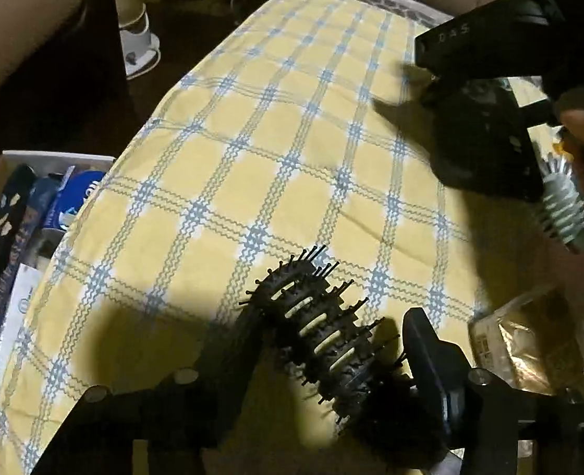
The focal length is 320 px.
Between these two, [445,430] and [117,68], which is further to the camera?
[117,68]

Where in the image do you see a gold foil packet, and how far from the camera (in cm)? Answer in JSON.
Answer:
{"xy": [523, 345], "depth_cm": 10.8}

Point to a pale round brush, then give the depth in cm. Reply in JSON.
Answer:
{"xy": [564, 209], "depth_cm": 14.2}

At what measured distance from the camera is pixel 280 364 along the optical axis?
118 millimetres

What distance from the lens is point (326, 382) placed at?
0.337 feet

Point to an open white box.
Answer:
[7,261]

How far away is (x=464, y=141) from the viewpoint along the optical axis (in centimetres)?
17.7

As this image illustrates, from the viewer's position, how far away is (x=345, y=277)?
0.14 meters

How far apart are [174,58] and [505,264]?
0.97 m

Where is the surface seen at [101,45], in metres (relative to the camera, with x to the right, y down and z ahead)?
(-0.424, -0.399, 0.511)

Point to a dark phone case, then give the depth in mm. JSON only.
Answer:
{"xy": [486, 152], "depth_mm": 171}

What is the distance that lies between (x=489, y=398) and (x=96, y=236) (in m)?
0.16

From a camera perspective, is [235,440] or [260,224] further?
[260,224]

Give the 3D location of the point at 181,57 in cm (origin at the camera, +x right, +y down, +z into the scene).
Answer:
(-34.5, -52.7, 81.3)

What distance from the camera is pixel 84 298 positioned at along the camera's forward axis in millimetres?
116

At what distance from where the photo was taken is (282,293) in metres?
0.12

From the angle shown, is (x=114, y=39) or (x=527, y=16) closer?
(x=527, y=16)

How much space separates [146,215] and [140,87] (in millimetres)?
798

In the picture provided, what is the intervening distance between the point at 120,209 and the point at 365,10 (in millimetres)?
315

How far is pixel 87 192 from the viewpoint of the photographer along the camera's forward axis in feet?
1.13

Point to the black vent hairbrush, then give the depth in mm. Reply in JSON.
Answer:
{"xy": [319, 334], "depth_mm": 106}

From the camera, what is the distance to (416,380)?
8.8cm

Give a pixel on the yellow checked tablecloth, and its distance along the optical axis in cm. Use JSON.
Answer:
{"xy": [293, 157], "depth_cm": 16.4}
